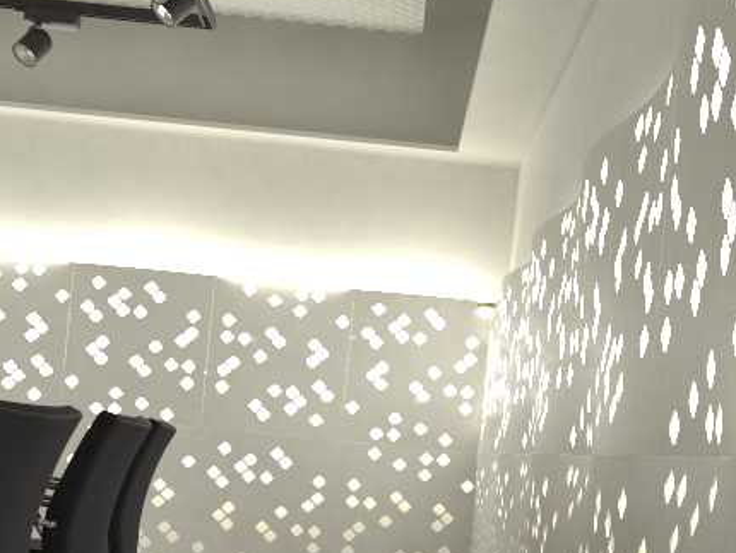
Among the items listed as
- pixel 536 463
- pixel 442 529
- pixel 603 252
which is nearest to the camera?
pixel 603 252

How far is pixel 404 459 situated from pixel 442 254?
924 millimetres

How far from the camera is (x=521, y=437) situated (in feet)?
15.1

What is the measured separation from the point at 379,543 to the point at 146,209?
69.7 inches

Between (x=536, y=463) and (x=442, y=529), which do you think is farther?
(x=442, y=529)

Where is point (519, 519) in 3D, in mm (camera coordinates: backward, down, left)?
(-4382, 710, -442)

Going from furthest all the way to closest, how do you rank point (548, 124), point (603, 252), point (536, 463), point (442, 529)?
point (442, 529) → point (548, 124) → point (536, 463) → point (603, 252)

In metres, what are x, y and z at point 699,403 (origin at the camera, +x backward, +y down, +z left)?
(-2.02, 0.17, -0.45)

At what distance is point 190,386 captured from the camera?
6.64m

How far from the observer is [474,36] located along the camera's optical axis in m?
6.80

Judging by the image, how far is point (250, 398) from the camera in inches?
255

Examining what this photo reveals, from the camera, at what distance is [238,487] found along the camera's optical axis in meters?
6.44

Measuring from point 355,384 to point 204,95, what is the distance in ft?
4.72

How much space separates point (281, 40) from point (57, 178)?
1148mm

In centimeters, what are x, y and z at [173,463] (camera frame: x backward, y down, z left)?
(-647, 79, 82)

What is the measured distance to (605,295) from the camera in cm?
295

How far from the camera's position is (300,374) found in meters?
6.50

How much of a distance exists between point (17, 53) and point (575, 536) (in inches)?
113

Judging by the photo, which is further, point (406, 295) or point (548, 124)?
point (406, 295)

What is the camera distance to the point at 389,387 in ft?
21.3

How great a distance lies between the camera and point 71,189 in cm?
674

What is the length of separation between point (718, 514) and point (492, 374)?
4.35m

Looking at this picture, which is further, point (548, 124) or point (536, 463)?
point (548, 124)
